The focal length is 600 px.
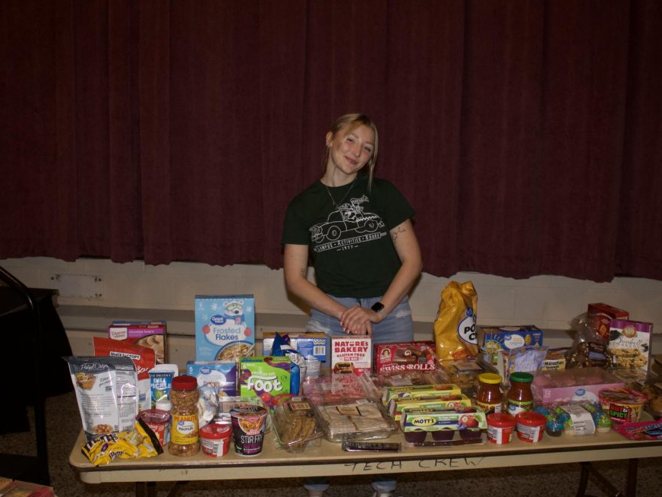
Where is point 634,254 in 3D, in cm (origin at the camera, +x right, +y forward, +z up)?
(169, 338, -3)

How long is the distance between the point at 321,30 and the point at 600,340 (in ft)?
7.06

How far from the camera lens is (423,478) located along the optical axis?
2758 mm

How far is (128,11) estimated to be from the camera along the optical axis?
3.35 metres

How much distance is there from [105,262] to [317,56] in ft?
5.86

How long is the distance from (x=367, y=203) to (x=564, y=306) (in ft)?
5.84

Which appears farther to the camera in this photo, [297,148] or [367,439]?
[297,148]

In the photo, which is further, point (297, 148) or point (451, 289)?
point (297, 148)

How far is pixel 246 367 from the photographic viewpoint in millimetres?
1763

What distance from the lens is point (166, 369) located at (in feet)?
5.66

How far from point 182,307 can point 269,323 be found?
0.56m

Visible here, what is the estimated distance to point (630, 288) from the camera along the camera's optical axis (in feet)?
11.5

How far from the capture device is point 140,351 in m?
1.73

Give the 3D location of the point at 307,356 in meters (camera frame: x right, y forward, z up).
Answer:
(-0.08, 1.96, -0.35)

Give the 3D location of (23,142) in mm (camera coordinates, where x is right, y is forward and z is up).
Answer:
(-1837, 3532, 632)

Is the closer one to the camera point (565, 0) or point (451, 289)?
point (451, 289)

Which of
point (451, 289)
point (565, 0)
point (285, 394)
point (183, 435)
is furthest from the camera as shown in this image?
point (565, 0)

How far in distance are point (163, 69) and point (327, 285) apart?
1.76 metres

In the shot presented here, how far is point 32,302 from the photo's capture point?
2.16m

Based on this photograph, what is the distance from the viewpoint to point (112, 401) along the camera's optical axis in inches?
60.6

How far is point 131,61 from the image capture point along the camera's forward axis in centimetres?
340

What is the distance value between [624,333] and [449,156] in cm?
154

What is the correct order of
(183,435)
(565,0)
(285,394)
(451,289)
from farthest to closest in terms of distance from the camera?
(565,0) > (451,289) > (285,394) > (183,435)
